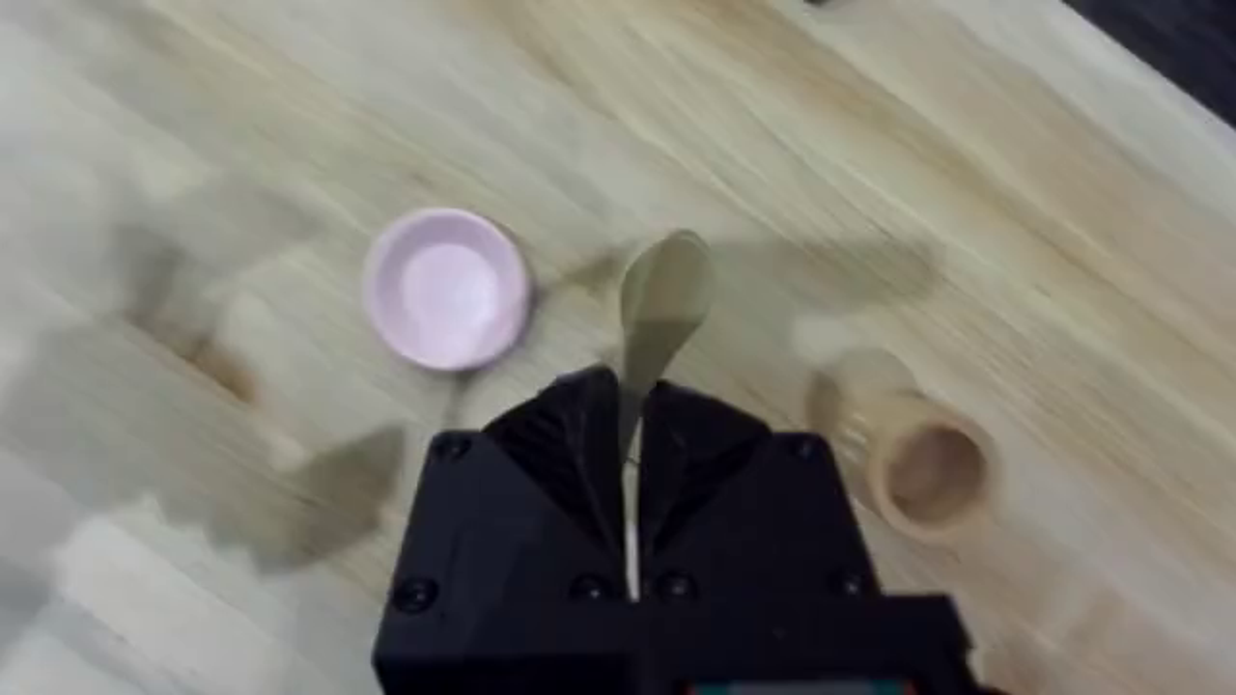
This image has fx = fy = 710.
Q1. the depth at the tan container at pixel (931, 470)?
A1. 32.3 cm

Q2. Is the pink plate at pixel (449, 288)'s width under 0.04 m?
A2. No

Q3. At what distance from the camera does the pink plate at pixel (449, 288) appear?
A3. 35.4 cm

